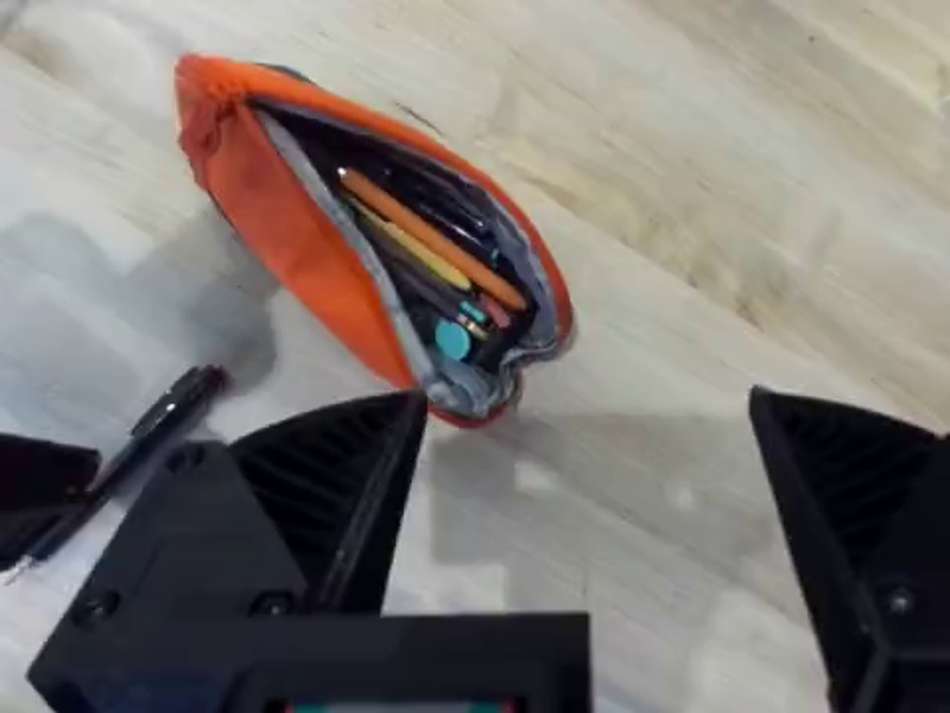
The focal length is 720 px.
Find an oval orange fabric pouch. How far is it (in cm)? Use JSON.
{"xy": [313, 248], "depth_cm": 33.9}
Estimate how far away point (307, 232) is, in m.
0.336
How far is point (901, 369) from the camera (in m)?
0.440
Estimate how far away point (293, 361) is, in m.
0.399
